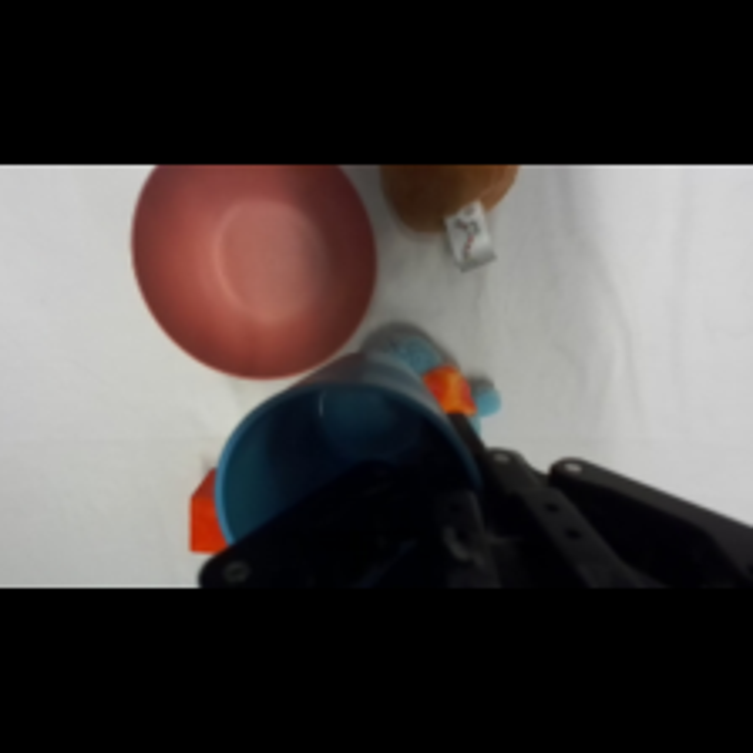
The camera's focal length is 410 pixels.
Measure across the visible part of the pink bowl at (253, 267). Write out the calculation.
Physical size ≈ 17.2 cm
Edge pixels: (136, 272), (374, 272)
Apparent size = 374 − 136 = 238 px
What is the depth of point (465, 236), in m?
0.280
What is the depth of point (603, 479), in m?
0.109
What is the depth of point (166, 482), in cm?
40.1
